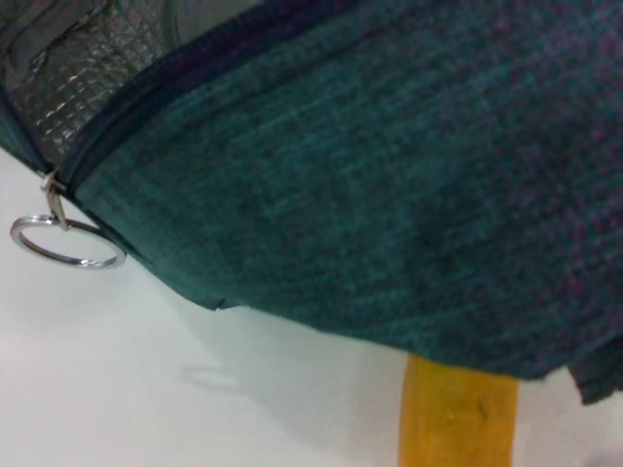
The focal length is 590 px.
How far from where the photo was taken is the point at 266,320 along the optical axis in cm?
21.4

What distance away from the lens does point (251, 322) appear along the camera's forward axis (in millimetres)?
214

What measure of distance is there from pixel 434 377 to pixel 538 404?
44mm

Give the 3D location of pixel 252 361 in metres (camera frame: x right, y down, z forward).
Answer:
(-0.023, 0.045, 0.210)

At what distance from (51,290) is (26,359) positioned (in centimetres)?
2.5

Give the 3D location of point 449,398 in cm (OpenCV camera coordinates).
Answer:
(4.1, 5.1, 18.6)

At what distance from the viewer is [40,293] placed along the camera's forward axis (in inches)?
8.53

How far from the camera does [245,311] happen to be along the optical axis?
8.46 inches

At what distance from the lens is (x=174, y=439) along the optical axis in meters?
0.204

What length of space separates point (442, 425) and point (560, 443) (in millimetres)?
49

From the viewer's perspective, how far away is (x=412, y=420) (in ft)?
0.636

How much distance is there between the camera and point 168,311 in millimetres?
215

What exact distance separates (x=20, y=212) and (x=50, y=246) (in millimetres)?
18

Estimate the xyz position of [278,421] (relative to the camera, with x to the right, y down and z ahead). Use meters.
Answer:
(-0.014, 0.065, 0.206)

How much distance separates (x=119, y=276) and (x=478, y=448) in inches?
5.38

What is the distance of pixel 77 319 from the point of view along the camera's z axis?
21.4cm

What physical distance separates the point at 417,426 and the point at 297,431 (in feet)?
0.137

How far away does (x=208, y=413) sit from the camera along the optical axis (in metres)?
0.206
